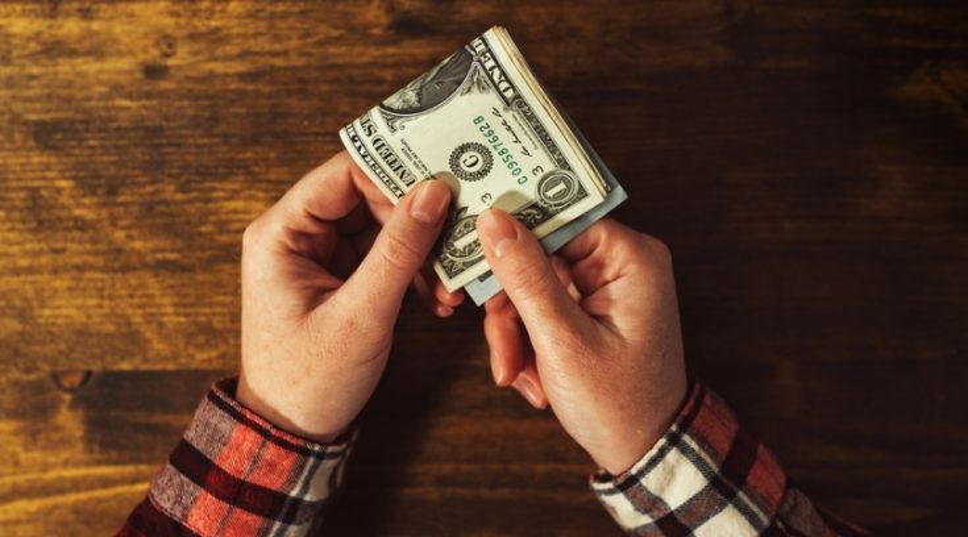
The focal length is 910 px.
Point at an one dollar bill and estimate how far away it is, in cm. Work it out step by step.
Position in the image: (480, 150)
Opposite edges: (377, 105), (622, 198)
Size in the image = √((622 − 377)² + (198 − 105)²) = 262 px
Physical size ≈ 9.4 cm
Depth = focal length × physical size ÷ size in the image = 910 × 9.4 ÷ 262 = 32.6 cm
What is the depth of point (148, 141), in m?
0.375
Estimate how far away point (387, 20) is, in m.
0.374
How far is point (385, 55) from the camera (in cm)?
37.3
